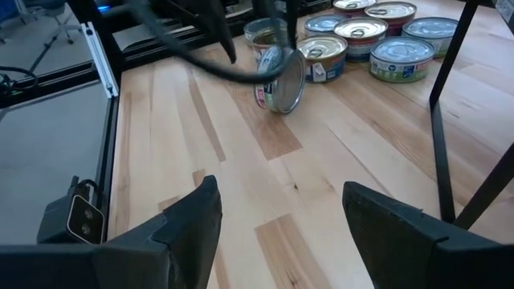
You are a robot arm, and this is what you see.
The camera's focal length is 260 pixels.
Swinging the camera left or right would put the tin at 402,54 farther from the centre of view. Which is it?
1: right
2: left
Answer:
2
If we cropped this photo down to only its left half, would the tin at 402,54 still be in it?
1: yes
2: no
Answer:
2
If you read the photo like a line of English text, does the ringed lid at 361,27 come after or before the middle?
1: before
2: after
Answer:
2
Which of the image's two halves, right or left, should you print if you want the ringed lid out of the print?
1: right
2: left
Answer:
2
